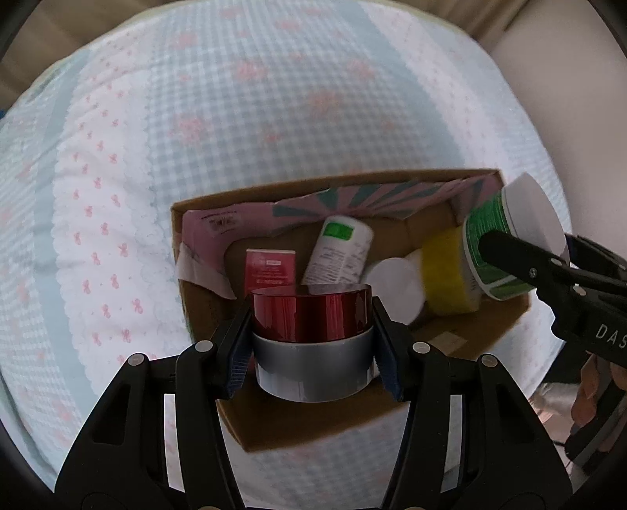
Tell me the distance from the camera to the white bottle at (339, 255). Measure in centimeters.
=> 20
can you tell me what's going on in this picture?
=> a black gripper holds a red and silver container over an open cardboard box of bottles and jars, while another black gripper at the right holds a white and green container, all above a patterned blue and white cloth.
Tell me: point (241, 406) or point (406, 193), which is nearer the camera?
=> point (241, 406)
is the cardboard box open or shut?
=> it's open
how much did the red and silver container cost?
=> can't tell from the photo
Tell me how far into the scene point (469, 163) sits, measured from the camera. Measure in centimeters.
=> 31
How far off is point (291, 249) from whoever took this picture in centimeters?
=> 22
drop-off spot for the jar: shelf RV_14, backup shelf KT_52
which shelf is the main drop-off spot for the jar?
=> the main drop-off spot is shelf RV_14.
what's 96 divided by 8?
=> 96 divided by 8 is 12.
